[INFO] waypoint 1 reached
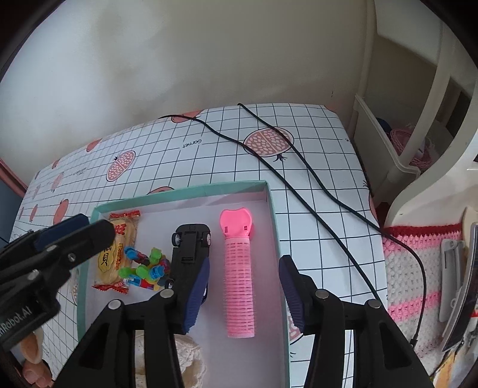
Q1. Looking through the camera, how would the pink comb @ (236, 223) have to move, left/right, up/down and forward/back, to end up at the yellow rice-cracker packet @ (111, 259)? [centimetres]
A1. Left by 13.4 centimetres, down by 4.2 centimetres, forward by 0.2 centimetres.

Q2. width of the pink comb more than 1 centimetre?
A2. Yes.

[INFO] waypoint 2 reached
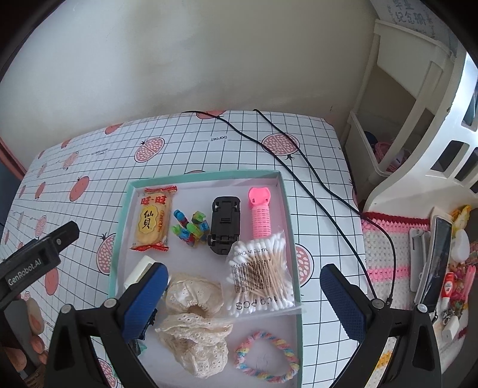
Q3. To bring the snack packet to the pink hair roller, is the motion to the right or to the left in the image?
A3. Right.

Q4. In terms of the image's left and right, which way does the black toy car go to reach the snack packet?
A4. Left.

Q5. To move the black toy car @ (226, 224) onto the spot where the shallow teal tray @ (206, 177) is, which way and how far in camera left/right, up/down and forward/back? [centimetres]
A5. Left by 3.1 centimetres, up by 6.3 centimetres, forward by 3.7 centimetres.

